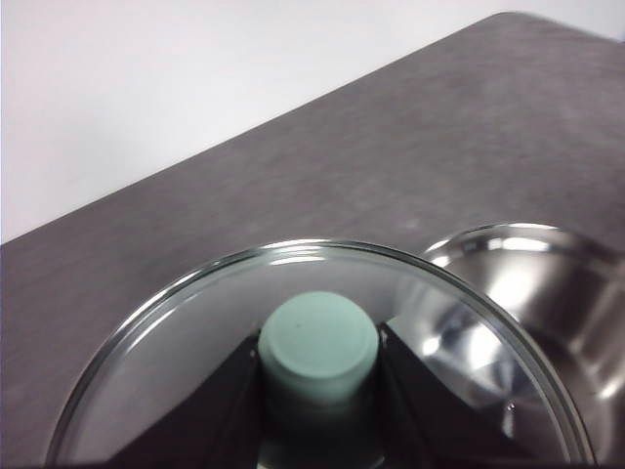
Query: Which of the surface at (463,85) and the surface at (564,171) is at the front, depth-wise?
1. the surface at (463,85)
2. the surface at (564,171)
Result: 2
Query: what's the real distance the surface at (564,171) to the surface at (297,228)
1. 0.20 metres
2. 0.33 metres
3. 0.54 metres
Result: 2
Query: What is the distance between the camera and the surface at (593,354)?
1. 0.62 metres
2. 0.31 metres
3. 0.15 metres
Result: 2
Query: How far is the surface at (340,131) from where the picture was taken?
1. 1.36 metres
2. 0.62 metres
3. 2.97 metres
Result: 2
